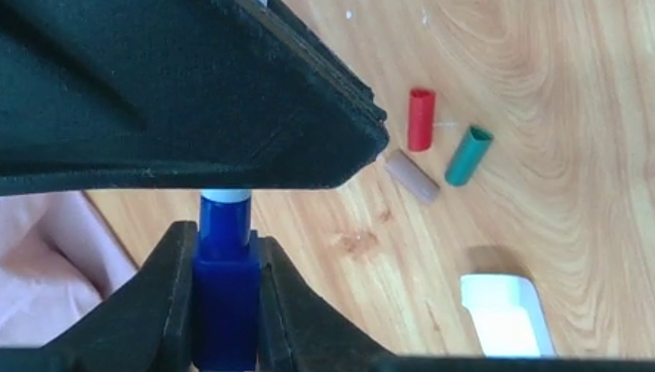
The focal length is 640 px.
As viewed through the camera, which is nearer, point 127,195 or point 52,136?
point 52,136

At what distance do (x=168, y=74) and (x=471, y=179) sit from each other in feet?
0.884

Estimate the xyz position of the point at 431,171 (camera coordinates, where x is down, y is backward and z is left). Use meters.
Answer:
(-0.008, -0.348, -0.053)

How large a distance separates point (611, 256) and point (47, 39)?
11.77 inches

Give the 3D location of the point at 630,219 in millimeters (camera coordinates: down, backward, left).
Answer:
(14, -310, -134)

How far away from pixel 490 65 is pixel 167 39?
0.806ft

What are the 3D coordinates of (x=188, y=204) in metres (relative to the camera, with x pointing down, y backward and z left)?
(0.013, -0.457, 0.102)

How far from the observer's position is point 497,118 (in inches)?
12.52

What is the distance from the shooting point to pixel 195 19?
0.082 m

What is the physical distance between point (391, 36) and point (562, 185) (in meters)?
0.107

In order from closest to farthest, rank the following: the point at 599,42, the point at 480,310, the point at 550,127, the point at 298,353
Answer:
the point at 298,353 < the point at 599,42 < the point at 550,127 < the point at 480,310

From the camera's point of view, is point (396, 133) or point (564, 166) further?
point (396, 133)

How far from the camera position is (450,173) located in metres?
0.333

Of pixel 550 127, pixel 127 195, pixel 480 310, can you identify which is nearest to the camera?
pixel 550 127

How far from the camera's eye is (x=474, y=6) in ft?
0.979

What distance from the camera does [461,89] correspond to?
320 millimetres

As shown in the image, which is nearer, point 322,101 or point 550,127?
point 322,101

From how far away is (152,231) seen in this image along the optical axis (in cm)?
49.1

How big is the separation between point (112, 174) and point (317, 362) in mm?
41

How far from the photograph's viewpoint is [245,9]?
0.272 ft

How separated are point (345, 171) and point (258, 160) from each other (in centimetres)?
1.3

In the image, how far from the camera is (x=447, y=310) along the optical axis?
1.265 feet

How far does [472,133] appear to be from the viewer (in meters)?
0.321
